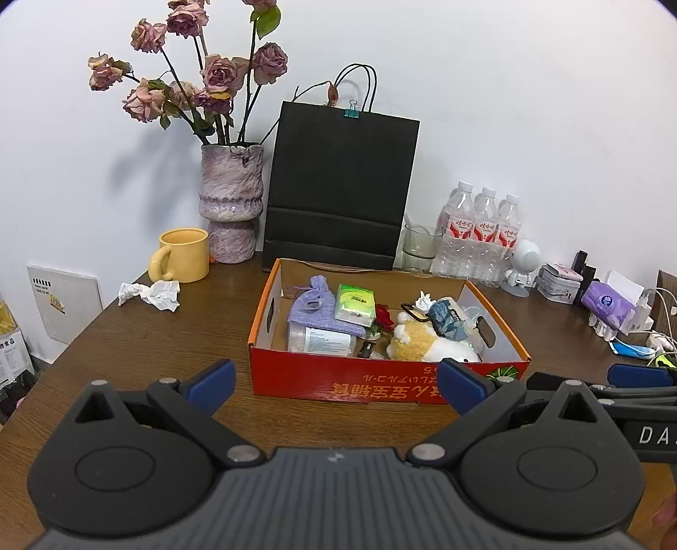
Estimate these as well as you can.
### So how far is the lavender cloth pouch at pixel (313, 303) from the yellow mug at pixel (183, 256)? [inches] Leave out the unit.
10

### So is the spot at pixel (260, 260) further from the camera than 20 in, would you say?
Yes.

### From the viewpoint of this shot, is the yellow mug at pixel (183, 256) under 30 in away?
Yes.

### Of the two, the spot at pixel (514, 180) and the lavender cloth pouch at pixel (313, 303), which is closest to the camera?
lavender cloth pouch at pixel (313, 303)

